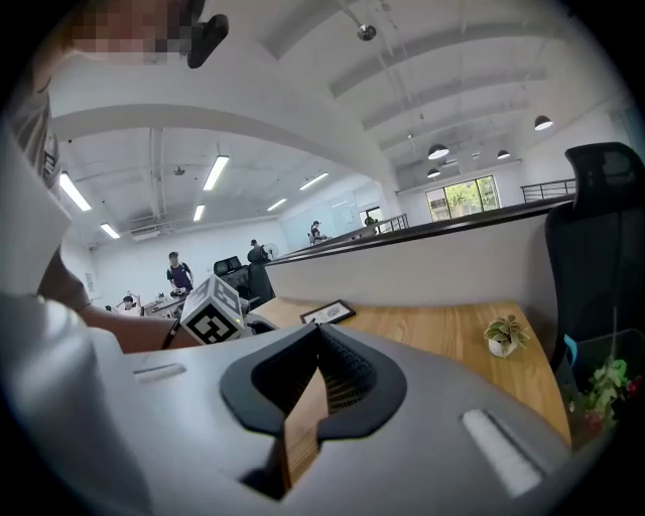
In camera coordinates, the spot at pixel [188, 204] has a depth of 14 ft.
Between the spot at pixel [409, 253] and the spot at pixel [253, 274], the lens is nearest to the spot at pixel [409, 253].
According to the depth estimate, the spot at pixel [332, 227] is 18 ft from the camera.
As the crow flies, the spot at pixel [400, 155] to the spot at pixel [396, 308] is 22 ft.
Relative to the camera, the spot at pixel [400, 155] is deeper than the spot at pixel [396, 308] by 15 ft.
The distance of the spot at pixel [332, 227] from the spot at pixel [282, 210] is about 8 ft.
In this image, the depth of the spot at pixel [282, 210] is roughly 20 ft.
